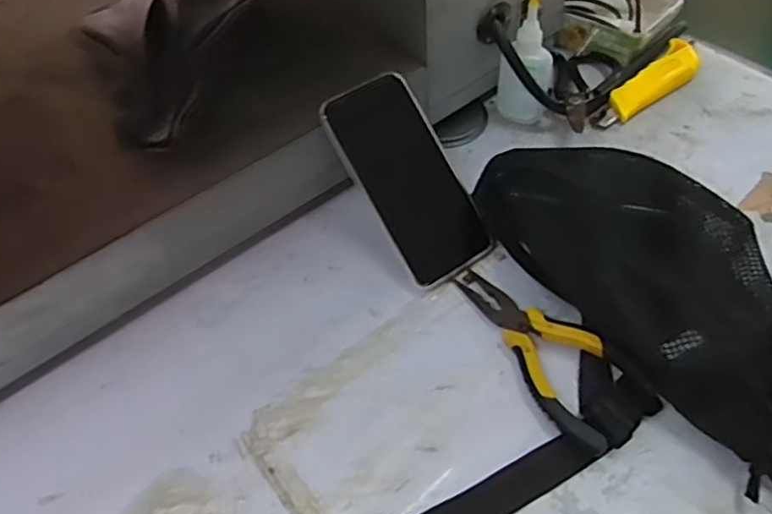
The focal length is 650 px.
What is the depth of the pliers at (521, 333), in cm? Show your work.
Opposite edges: (465, 272), (626, 443)
Actual size parallel to the image plane ≈ 16.3 cm
Size in the image = √((626 - 465)² + (443 - 272)²) = 235 px
Depth = focal length × actual size / size in the image = 650 × 16.3 / 235 = 45.1 cm
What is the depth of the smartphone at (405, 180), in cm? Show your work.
Opposite edges: (356, 86), (459, 273)
Actual size parallel to the image plane ≈ 16.8 cm
Size in the image = √((459 - 356)² + (273 - 86)²) = 213 px
Depth = focal length × actual size / size in the image = 650 × 16.8 / 213 = 51.3 cm
